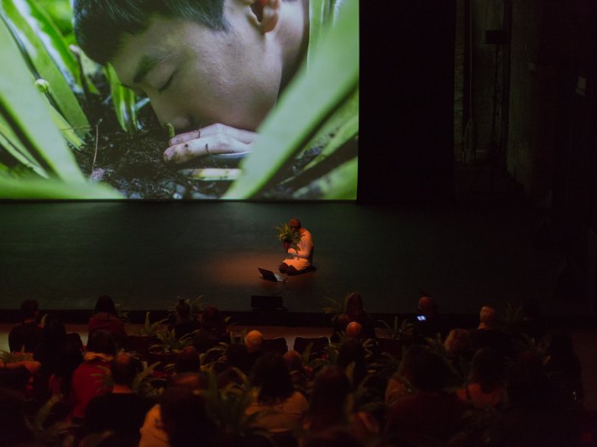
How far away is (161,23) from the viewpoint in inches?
524

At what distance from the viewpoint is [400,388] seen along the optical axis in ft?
14.9

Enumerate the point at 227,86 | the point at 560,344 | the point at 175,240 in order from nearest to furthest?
the point at 560,344 < the point at 175,240 < the point at 227,86

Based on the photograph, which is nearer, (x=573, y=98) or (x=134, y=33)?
(x=573, y=98)

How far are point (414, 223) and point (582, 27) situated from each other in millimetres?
4142

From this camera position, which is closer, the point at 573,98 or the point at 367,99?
the point at 573,98

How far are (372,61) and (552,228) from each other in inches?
161

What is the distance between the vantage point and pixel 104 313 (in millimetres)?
6554

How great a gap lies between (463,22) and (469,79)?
1.09 metres

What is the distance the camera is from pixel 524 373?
381 centimetres

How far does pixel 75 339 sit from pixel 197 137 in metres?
8.14

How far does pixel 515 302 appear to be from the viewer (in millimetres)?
8790

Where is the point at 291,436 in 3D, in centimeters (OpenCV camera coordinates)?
(-3, 84, 371)

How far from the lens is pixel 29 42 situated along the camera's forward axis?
13.6 m

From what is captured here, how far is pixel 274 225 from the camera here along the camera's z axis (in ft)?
40.0

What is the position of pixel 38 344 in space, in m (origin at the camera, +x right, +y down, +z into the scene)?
(-1.62, 0.75, 5.82)

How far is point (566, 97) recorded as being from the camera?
10329 millimetres

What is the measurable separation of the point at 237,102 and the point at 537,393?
10256 mm

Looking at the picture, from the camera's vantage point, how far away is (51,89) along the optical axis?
13.7 metres

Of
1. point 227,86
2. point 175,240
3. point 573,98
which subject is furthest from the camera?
point 227,86

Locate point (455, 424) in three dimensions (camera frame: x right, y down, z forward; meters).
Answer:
(0.62, 0.80, 3.72)

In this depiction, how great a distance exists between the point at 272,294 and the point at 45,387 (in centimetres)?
395

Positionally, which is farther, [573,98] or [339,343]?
[573,98]
